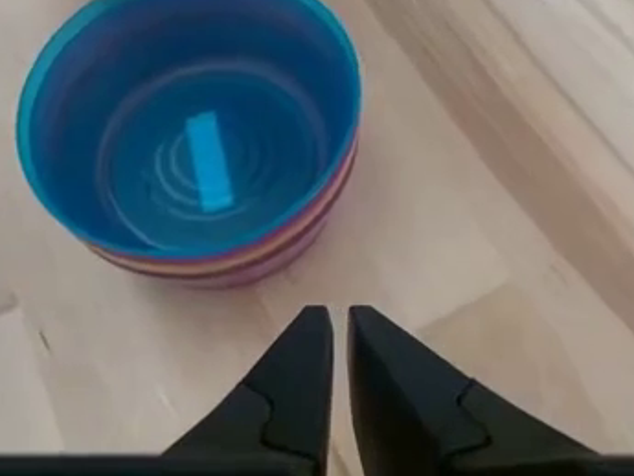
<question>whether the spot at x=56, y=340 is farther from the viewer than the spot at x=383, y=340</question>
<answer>Yes</answer>
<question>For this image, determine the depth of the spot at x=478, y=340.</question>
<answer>Estimated at 230 mm.</answer>
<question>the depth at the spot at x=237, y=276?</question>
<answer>Maybe 224 mm.</answer>
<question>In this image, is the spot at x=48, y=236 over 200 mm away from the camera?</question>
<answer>Yes</answer>
